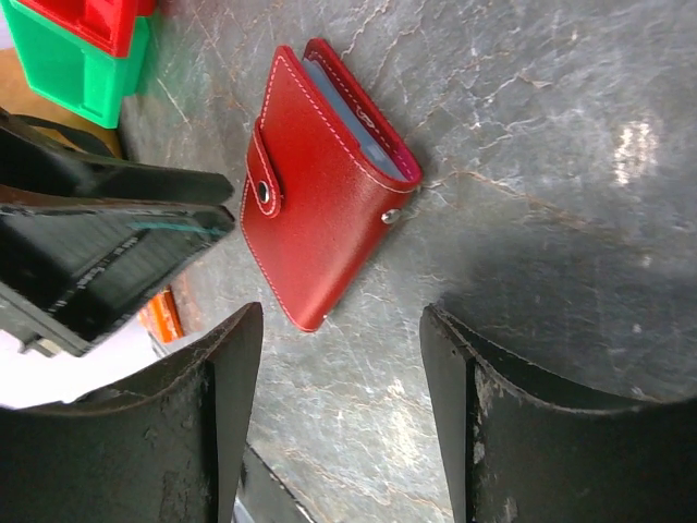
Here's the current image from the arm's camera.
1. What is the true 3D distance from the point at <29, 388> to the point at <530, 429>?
approx. 80.8cm
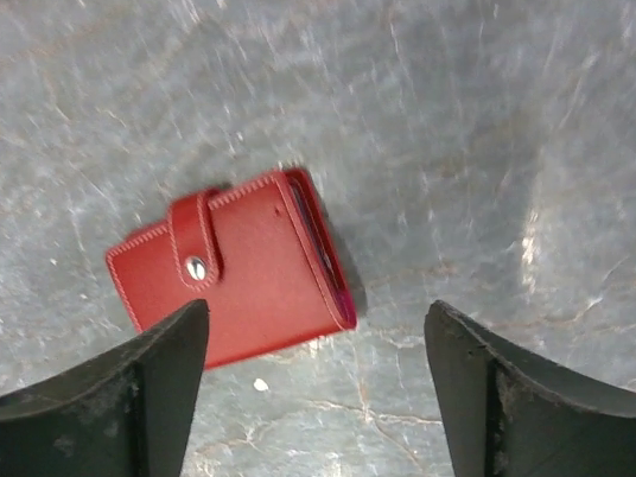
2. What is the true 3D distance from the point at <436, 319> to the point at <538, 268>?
approx. 7.4cm
